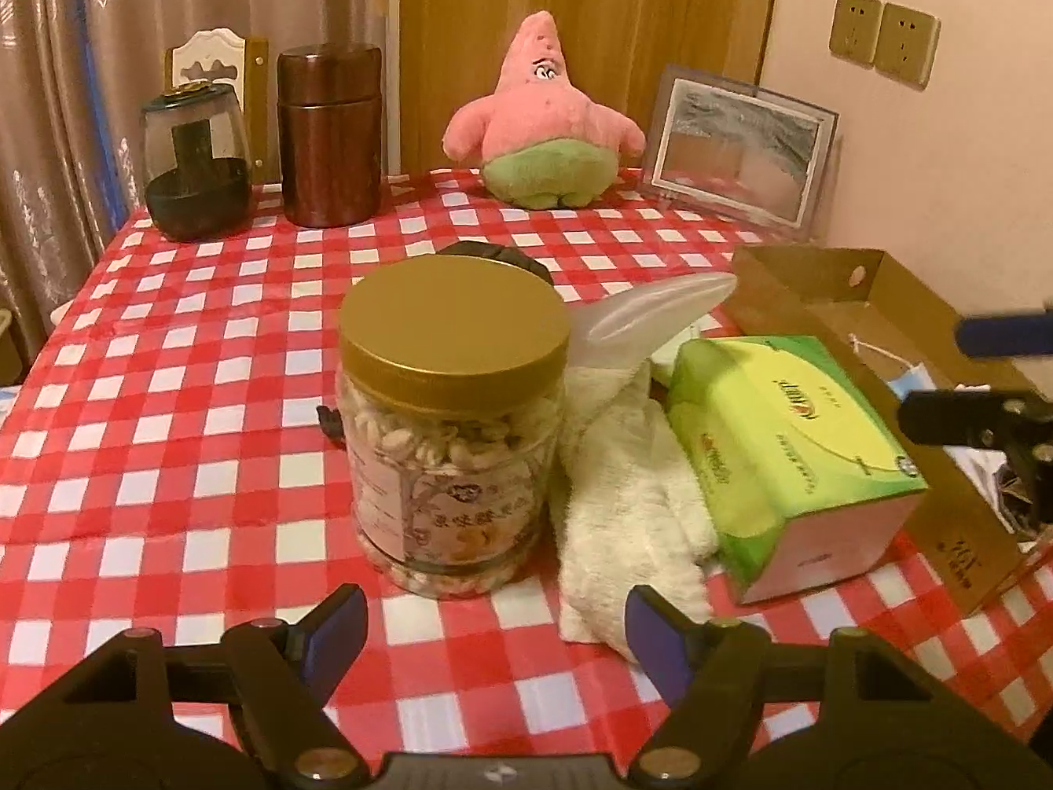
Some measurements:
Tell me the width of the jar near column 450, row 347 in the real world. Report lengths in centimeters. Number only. 8.8
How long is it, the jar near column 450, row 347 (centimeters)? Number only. 16.3
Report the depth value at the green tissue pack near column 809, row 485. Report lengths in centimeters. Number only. 23.4
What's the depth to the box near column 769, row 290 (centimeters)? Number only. 41.4
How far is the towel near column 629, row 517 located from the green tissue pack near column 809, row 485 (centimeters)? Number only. 8.5
